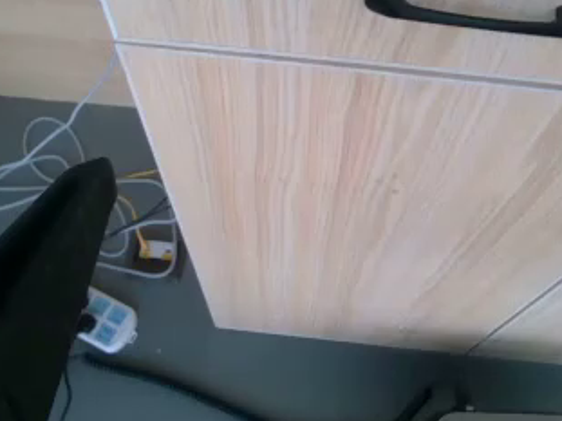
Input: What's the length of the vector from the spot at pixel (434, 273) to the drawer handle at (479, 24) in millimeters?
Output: 413 millimeters
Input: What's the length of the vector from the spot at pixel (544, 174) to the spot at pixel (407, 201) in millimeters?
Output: 120 millimeters
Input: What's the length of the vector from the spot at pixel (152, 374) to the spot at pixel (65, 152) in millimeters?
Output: 458 millimeters
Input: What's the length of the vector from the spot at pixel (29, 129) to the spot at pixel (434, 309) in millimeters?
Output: 841 millimeters
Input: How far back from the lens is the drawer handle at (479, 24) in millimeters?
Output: 323 millimeters
